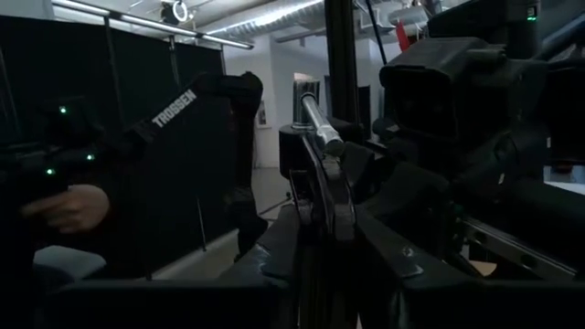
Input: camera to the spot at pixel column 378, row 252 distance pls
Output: approximately 7.1 centimetres
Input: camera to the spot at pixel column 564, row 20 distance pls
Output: approximately 18.8 centimetres
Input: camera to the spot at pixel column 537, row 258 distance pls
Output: approximately 14.1 centimetres
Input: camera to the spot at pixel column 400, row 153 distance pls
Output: approximately 17.2 centimetres
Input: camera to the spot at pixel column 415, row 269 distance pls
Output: approximately 6.2 centimetres
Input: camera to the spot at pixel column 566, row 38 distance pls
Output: approximately 18.7 centimetres
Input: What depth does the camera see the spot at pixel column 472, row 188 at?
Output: approximately 14.4 centimetres
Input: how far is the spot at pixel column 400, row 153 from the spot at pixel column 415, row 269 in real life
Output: approximately 12.0 centimetres
